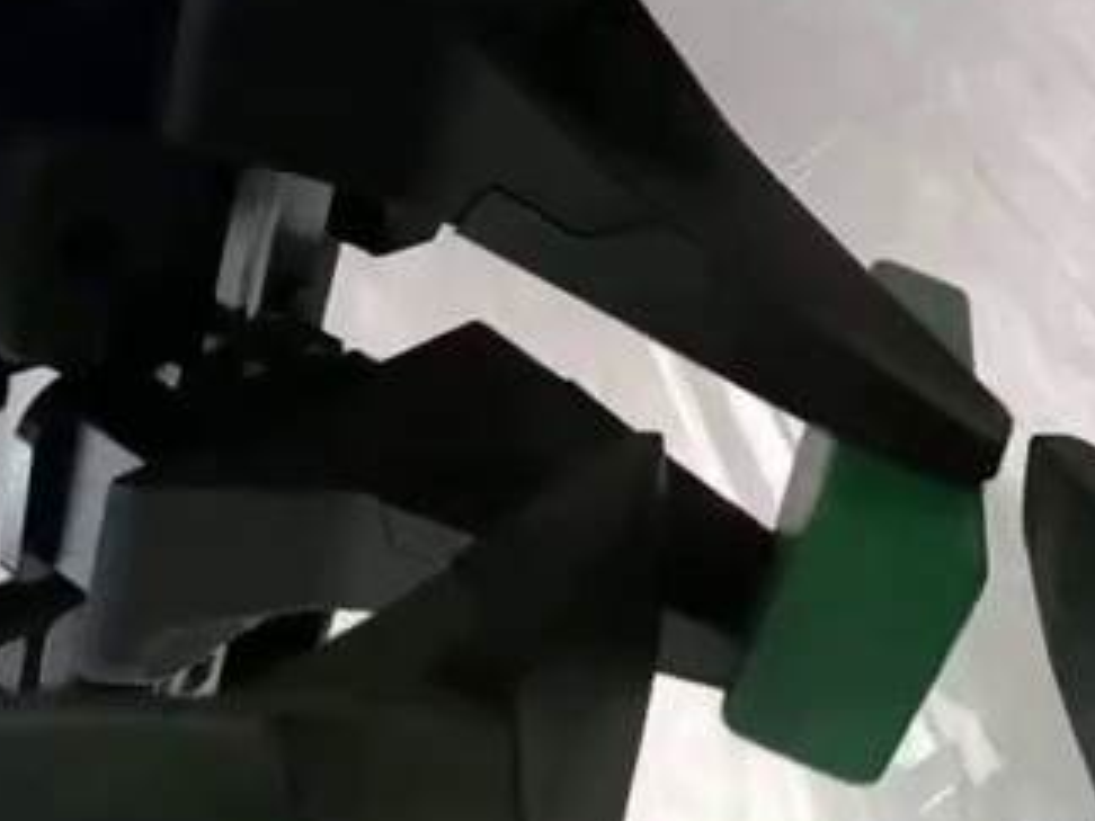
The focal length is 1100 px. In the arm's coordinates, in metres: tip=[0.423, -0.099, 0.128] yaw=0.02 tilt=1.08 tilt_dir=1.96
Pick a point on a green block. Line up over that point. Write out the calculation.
Green block: pixel (870, 603)
Where the gripper would land: (813, 491)
Error right in the image ≈ 0.009 m
Error up in the image ≈ -0.015 m
Image right, in the arm's axes = (cos(yaw), sin(yaw)) = (cos(0.02), sin(0.02)) = (1.000, 0.020)
Image up, in the arm's axes = (-sin(yaw), cos(yaw)) = (-0.020, 1.000)
Move = error right × image right + error up × image up = 0.009 × (1.000, 0.020) + (-0.015) × (-0.020, 1.000) = (0.009, -0.015) m
Target = tip + move = (0.423, -0.099) + (0.009, -0.015) = (0.432, -0.114) m
Length of the move = √(0.009² + (-0.015)²) = 0.017 m
Already lined up (within 0.02 m)? 0.017 < 0.02, so yes
